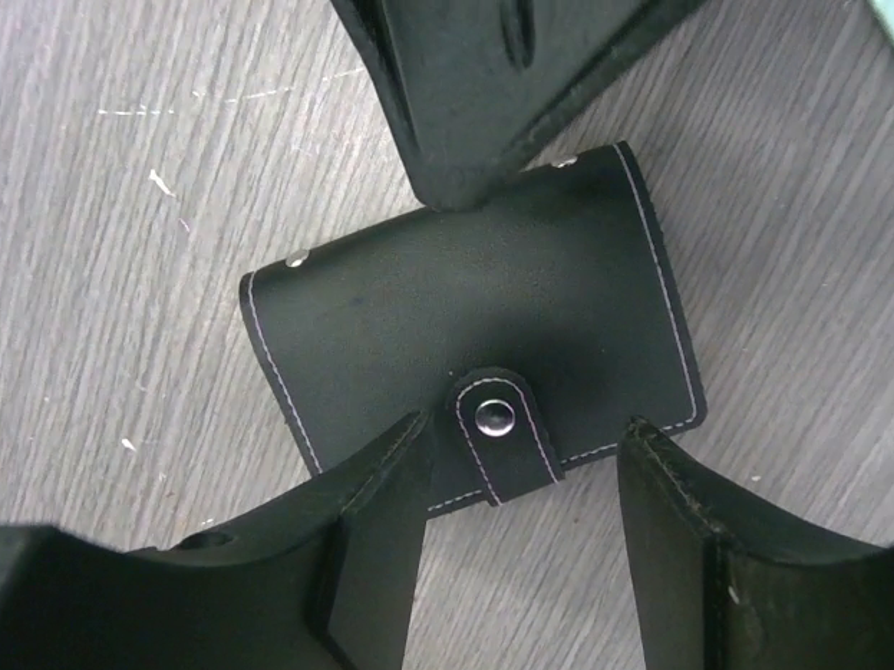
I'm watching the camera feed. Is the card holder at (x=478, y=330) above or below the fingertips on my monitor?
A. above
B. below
A
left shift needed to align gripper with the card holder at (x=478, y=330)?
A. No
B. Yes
B
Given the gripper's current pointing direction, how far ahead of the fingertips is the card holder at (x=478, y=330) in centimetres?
2.1 centimetres
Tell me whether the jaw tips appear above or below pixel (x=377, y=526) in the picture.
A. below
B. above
B
